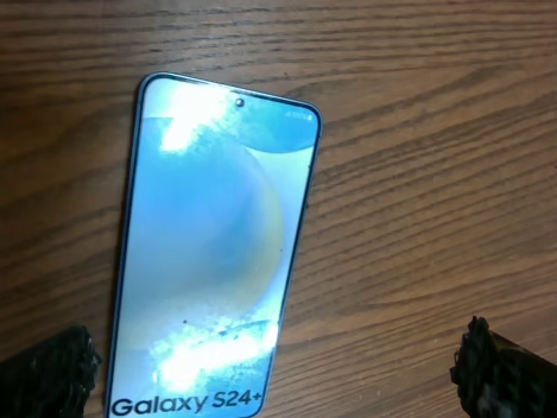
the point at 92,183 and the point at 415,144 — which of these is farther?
the point at 415,144

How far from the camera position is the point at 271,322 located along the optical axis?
0.188 m

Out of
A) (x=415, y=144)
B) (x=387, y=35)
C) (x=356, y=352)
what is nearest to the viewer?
(x=387, y=35)

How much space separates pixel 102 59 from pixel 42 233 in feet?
0.231

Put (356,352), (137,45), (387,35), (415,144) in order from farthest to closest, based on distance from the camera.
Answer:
(356,352) > (415,144) > (387,35) > (137,45)

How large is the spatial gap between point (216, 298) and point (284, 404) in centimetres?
8.5

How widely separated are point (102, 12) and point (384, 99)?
0.126 meters

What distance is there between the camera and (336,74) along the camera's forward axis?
0.176 meters

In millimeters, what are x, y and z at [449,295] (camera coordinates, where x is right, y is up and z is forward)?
(107, -54, 239)

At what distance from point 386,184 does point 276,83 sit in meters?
0.078

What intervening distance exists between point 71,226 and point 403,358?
0.658 ft

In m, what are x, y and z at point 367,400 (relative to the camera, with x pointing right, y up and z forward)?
(0.056, -0.119, 0.238)

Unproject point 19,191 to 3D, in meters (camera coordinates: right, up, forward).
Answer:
(-0.096, 0.006, 0.144)

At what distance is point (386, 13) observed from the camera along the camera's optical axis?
0.177 metres

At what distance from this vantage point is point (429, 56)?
0.623 ft

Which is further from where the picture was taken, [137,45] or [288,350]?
[288,350]

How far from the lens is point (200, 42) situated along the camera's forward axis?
0.153 metres

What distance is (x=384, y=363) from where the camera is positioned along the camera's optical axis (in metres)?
0.234

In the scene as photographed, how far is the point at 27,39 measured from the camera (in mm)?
133

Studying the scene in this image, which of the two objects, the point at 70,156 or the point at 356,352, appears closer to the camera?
the point at 70,156

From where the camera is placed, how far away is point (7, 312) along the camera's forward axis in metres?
0.153

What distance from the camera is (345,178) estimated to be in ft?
0.627

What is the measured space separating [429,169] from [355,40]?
7.9 cm
